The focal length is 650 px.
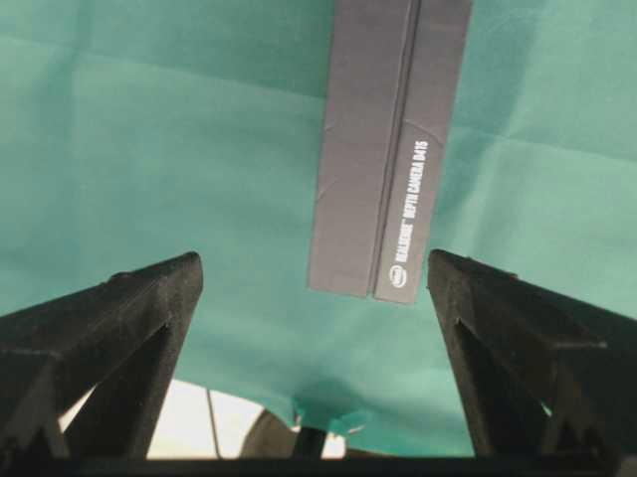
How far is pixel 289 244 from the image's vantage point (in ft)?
1.33

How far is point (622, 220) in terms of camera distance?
0.36 meters

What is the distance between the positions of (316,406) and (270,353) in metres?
0.05

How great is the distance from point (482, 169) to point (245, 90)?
14.1 centimetres

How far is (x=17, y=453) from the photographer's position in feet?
0.28

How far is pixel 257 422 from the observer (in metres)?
0.48

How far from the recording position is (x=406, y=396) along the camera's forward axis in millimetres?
441

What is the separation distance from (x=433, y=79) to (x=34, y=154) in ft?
0.90

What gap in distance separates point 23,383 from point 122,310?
3.2 cm

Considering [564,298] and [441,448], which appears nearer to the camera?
[564,298]

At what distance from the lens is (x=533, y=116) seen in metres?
0.35

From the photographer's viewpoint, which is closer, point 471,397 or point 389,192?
point 471,397

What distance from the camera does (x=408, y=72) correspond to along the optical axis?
26.3 centimetres

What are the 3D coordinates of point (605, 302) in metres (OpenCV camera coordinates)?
(0.173, 0.033, 0.384)

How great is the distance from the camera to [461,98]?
0.35m

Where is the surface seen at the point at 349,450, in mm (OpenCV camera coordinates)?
(25, 146, 465)

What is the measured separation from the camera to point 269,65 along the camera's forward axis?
36.1cm

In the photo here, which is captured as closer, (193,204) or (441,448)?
(193,204)

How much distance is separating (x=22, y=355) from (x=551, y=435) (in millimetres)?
80

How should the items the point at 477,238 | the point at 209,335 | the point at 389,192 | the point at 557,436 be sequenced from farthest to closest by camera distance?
the point at 209,335
the point at 477,238
the point at 389,192
the point at 557,436

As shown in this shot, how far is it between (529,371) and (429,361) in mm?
331

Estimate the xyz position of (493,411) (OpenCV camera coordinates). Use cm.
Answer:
(3.3, 3.1, 12.1)

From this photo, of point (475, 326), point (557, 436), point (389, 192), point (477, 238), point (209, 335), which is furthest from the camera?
point (209, 335)
